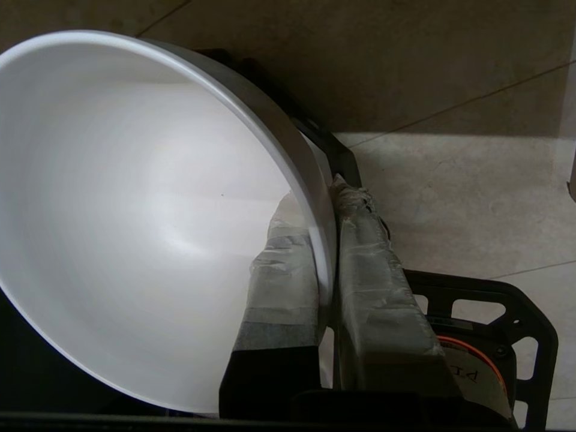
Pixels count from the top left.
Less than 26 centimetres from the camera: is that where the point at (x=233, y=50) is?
no
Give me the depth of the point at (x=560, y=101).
55.2 centimetres
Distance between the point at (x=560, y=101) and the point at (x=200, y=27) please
57.1 centimetres
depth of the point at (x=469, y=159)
62.7 centimetres
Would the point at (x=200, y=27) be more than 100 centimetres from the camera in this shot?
no
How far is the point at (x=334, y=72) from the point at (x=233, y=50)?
17.5 centimetres
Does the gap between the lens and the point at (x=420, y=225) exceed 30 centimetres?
yes
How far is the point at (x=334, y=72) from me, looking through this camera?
62.2 centimetres
